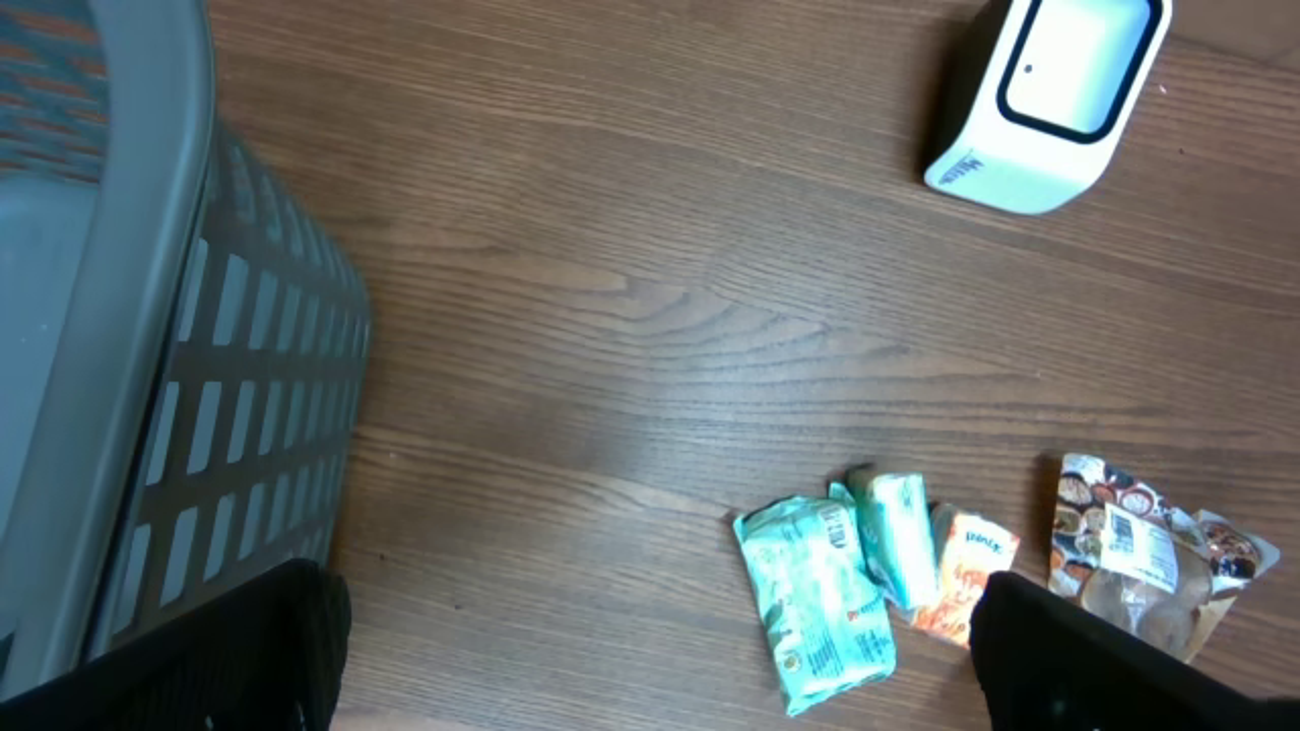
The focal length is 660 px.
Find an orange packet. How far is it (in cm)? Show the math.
Pixel: (978, 545)
Edge pixels: (934, 635), (980, 518)
Size in pixels = sqrt((980 - 934)^2 + (635 - 518)^2) = 126 px
Real size: about 7.6 cm
Depth = focal length * real size / size in pixels = 660 * 7.6 / 126 = 39.8 cm
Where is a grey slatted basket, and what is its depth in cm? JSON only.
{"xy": [250, 392], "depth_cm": 20.9}
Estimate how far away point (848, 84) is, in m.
0.427
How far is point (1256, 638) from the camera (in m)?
0.446
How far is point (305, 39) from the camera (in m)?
0.393
